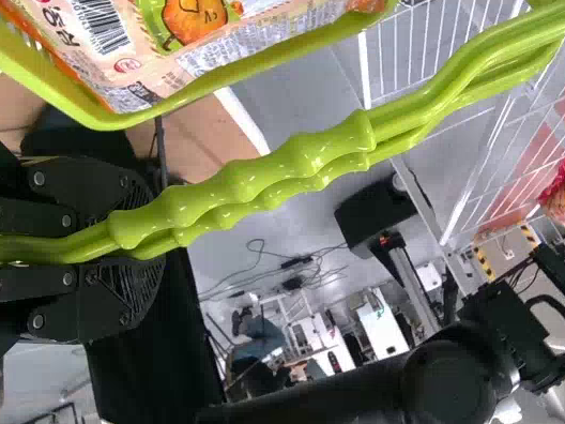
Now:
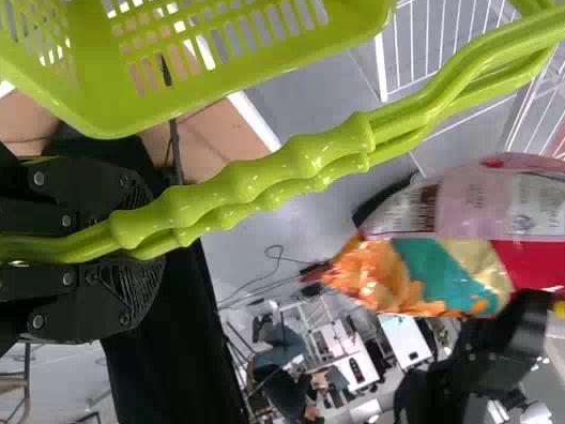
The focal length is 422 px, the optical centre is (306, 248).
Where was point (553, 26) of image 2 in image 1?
moved
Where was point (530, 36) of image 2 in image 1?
moved
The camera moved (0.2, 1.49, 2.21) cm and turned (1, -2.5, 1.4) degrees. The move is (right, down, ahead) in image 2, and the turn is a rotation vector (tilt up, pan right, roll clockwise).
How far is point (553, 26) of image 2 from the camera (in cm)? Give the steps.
In image 1: it moved, so can't triangulate
Depth ≈ 14.2 cm
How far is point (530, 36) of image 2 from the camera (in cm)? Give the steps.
In image 1: it moved, so can't triangulate
Depth ≈ 14.1 cm
